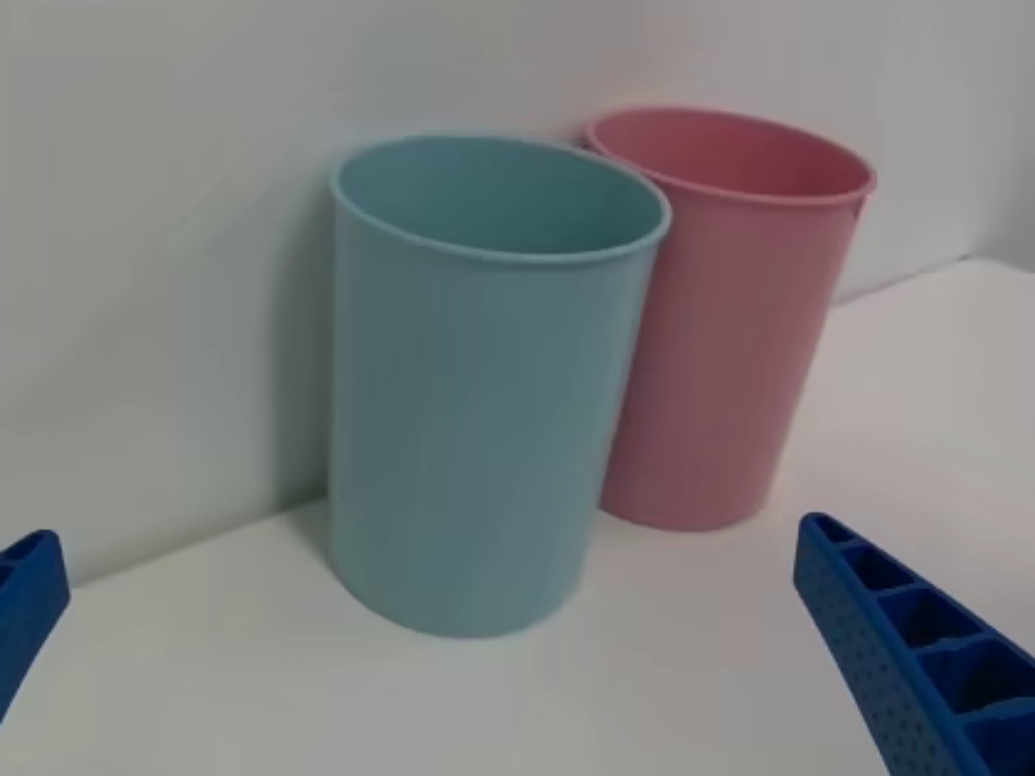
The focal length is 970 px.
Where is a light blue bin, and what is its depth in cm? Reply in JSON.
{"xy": [481, 336], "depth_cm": 42.5}
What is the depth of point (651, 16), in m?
0.588
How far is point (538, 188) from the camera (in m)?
0.533
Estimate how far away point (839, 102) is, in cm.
74.3
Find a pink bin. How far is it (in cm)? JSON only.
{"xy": [757, 242], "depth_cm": 50.5}
